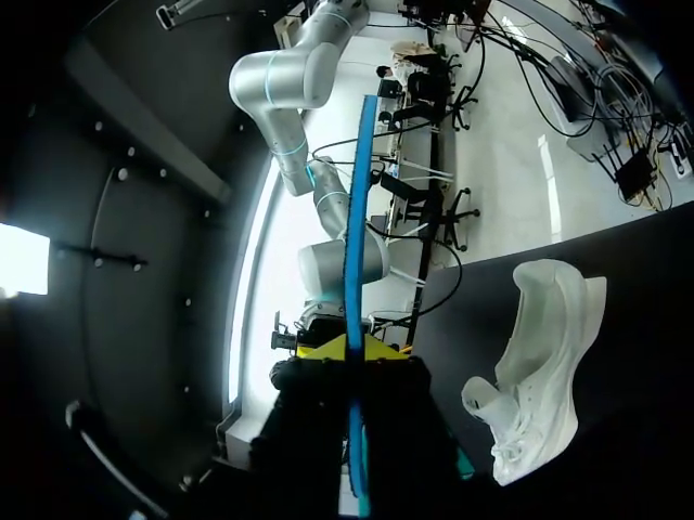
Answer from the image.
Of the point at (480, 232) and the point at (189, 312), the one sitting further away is the point at (189, 312).
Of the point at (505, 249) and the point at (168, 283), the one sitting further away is the point at (168, 283).
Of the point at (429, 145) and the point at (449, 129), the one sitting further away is the point at (429, 145).
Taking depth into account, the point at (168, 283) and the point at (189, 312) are 0.71 metres apart.
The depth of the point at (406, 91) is 3.29 metres.
